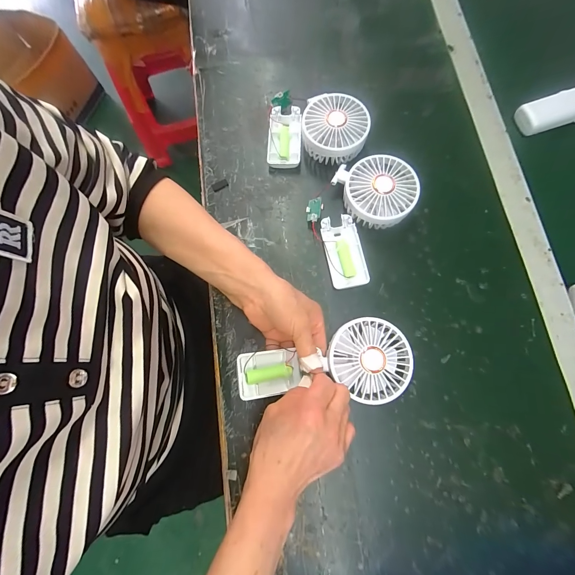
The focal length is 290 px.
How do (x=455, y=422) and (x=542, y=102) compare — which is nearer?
(x=455, y=422)

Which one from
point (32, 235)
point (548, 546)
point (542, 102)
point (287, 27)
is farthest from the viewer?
point (287, 27)

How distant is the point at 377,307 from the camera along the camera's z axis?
13.76 inches

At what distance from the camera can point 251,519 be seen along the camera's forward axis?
8.46 inches

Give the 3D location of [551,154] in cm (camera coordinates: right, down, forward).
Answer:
(41.8, -21.1, 45.6)

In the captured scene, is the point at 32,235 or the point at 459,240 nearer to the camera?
the point at 32,235

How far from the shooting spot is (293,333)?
0.288 metres

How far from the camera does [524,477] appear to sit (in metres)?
0.312

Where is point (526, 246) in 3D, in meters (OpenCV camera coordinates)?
(0.308, -0.053, 0.370)

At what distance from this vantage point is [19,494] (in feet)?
0.528

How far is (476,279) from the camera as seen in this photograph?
36.1 centimetres

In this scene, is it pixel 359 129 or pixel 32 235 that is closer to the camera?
pixel 32 235

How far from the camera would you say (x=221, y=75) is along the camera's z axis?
1.478ft

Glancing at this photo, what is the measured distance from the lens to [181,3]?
75.8cm

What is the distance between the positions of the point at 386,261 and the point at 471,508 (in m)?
0.284

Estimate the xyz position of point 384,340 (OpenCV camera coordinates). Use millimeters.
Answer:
(102, 56, 304)

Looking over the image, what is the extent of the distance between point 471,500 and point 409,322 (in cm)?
19.5

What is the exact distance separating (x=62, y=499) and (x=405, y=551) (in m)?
0.318

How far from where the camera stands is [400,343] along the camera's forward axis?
0.304 meters

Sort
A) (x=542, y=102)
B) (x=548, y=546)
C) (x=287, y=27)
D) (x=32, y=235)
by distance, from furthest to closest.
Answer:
(x=287, y=27)
(x=542, y=102)
(x=548, y=546)
(x=32, y=235)

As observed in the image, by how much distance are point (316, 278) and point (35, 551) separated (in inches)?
12.29

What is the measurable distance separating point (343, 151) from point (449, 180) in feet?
0.512

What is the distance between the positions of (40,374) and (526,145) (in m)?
0.669
